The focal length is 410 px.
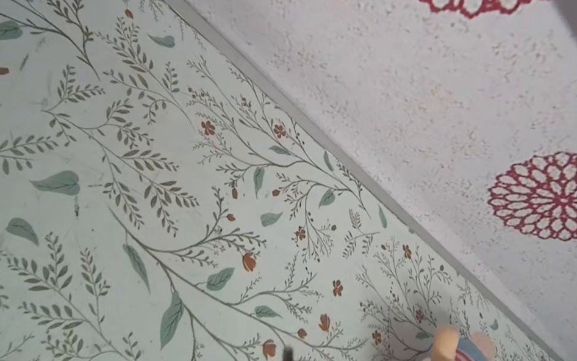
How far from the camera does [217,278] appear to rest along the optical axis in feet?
1.172

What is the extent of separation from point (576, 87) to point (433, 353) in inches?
11.57

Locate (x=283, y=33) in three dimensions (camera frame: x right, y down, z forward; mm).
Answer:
(-6, -152, 441)

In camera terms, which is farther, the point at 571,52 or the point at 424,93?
the point at 424,93

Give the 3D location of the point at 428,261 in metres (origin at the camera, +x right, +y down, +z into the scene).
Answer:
(0.186, 0.099, 0.549)

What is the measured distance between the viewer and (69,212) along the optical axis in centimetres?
30.1

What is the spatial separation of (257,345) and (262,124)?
0.202 metres

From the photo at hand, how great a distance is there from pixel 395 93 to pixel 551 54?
153 mm

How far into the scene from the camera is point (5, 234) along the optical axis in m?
0.274

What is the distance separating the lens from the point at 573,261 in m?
0.588

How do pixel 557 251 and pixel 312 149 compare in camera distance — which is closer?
pixel 312 149

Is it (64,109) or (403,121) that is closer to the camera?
(64,109)

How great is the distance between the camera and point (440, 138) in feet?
1.601

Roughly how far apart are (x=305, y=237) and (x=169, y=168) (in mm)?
154

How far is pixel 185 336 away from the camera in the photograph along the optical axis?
12.90 inches

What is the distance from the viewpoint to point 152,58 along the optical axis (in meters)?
0.377

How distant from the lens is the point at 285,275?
400mm

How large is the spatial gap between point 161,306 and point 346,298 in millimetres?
198

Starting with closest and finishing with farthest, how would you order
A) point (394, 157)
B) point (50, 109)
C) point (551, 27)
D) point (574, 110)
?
1. point (50, 109)
2. point (551, 27)
3. point (574, 110)
4. point (394, 157)

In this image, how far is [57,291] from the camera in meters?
0.284

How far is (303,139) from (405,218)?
0.600 feet

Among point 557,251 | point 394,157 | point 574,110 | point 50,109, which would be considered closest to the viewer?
point 50,109

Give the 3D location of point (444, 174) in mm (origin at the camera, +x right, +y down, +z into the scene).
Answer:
(205, -9, 532)
